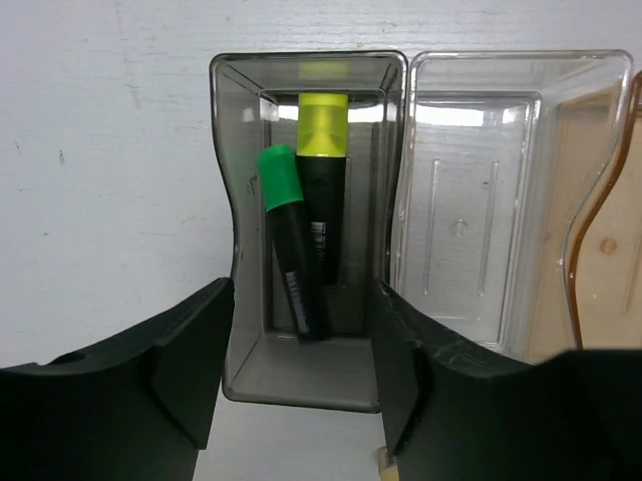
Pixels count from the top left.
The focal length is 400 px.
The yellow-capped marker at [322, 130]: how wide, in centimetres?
Approx. 2.6 cm

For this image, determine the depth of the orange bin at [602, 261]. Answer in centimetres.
Approx. 22.0 cm

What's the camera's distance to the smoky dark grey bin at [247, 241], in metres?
Approx. 0.213 m

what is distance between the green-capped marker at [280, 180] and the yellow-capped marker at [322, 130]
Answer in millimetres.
Approx. 34 mm

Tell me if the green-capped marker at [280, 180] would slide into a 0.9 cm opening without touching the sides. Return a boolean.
False

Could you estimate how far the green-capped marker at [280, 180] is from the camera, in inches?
Approx. 8.0 in

